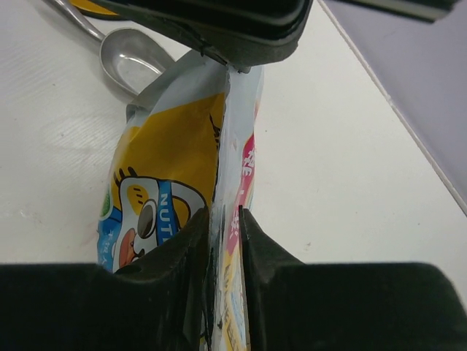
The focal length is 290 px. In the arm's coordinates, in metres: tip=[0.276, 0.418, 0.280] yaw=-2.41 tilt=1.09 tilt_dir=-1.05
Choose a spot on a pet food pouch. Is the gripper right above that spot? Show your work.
Pet food pouch: at (184, 157)
Where the gripper would land: (223, 215)
Gap right in the image ≈ -0.017 m
Gap up in the image ≈ 0.034 m
Image right, in the arm's axes = (cos(yaw), sin(yaw)) = (cos(-2.41), sin(-2.41)) = (-0.744, -0.668)
Image up, in the arm's axes = (-sin(yaw), cos(yaw)) = (0.668, -0.744)
Move = gap right × image right + gap up × image up = -0.017 × (-0.744, -0.668) + 0.034 × (0.668, -0.744) = (0.035, -0.014) m
New position = tip + move = (0.276, 0.418) + (0.035, -0.014) = (0.311, 0.404) m
Length of the move = √(0.035² + (-0.014)²) = 0.038 m
Lined up (within 0.02 m)? 0.038 ≥ 0.02, so no
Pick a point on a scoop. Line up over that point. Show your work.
Scoop: at (133, 60)
Where the gripper would land: (223, 215)
Gap right in the image ≈ -0.046 m
Gap up in the image ≈ 0.227 m
Image right, in the arm's axes = (cos(yaw), sin(yaw)) = (cos(-2.41), sin(-2.41)) = (-0.744, -0.668)
Image up, in the arm's axes = (-sin(yaw), cos(yaw)) = (0.668, -0.744)
Move = gap right × image right + gap up × image up = -0.046 × (-0.744, -0.668) + 0.227 × (0.668, -0.744) = (0.186, -0.138) m
New position = tip + move = (0.276, 0.418) + (0.186, -0.138) = (0.462, 0.280) m
Length of the move = √(0.186² + (-0.138)²) = 0.232 m
Lined up to begin with (within 0.02 m)? 0.232 ≥ 0.02, so no
